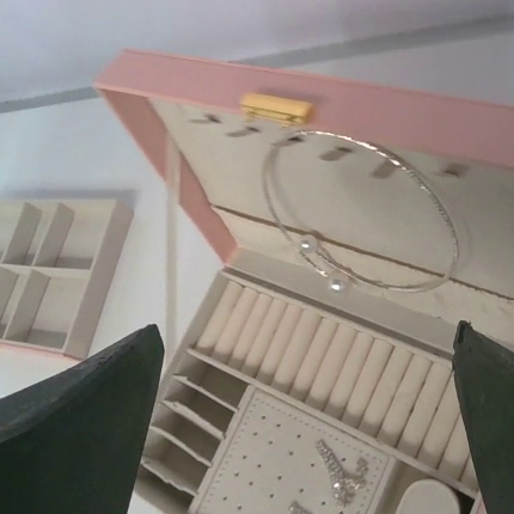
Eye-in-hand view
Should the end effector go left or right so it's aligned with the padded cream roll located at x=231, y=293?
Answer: Left.
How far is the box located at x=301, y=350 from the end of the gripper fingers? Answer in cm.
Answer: Approx. 20.7 centimeters.
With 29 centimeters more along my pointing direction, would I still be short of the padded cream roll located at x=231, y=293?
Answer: No.
